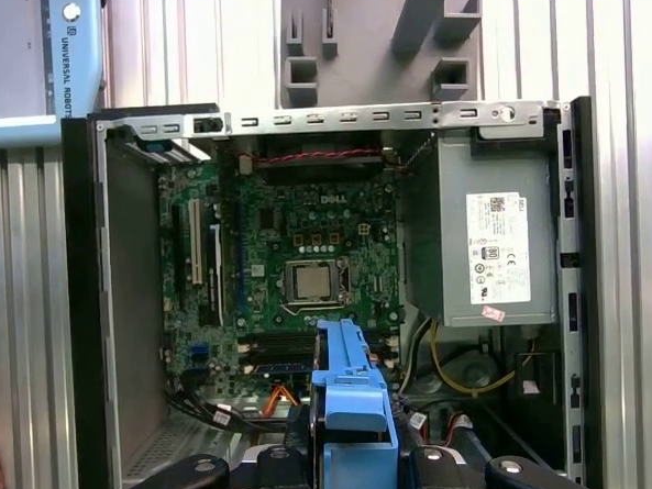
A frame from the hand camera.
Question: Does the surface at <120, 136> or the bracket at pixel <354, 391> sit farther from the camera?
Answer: The surface at <120, 136> is further away.

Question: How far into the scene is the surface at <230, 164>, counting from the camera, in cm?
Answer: I'd say 42.1 cm.

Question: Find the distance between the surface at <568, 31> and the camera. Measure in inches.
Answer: The camera is 18.4 in from the surface at <568, 31>.

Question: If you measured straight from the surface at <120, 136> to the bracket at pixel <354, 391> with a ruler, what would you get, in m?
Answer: Best guess: 0.274 m.

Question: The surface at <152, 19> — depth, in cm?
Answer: Close to 46.3 cm.

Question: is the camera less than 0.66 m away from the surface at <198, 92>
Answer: yes

